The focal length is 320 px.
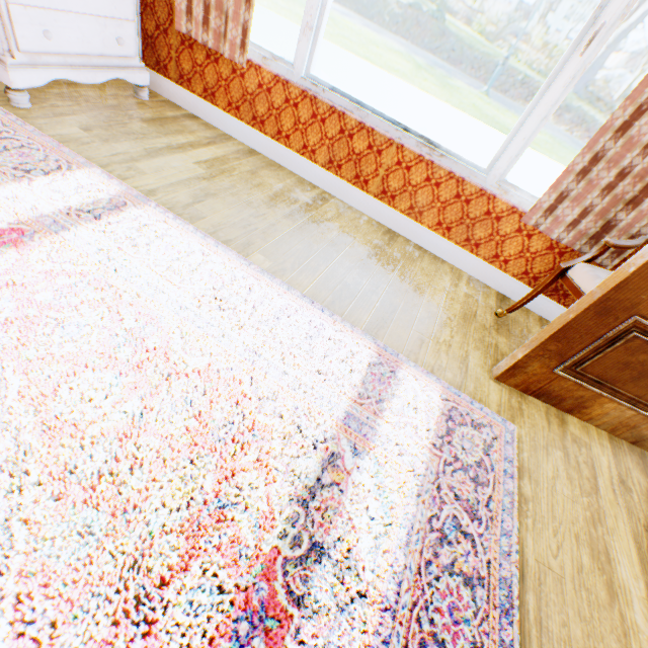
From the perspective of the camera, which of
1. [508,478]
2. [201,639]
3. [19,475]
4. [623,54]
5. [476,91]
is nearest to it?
[201,639]

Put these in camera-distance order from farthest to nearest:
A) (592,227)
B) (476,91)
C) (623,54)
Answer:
1. (476,91)
2. (623,54)
3. (592,227)

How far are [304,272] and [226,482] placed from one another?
1.32 meters

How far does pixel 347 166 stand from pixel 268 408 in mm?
2287

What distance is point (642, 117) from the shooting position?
1855 mm

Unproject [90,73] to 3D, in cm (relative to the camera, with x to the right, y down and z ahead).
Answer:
(-178, -192, 248)

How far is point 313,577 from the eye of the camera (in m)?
1.02

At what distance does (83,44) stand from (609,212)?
12.7 ft

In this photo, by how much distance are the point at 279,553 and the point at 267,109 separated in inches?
125

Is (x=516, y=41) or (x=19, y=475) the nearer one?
(x=19, y=475)

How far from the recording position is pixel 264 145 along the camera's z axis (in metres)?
3.00

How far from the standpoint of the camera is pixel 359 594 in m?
1.06

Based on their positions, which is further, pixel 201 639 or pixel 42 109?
pixel 42 109

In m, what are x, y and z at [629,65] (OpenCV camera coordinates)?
(44.46, -37.68, 47.19)

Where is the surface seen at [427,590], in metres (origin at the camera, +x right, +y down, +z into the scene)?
(0.35, 0.90, 1.09)

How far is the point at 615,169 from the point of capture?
201 centimetres

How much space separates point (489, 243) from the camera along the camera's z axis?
2656mm

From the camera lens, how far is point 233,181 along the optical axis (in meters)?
2.54

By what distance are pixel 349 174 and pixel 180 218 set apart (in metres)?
1.54

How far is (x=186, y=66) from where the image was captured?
2.91m

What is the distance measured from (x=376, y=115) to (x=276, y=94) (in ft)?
2.84

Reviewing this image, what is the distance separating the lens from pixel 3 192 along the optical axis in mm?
1646

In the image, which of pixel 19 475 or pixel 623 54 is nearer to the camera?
pixel 19 475
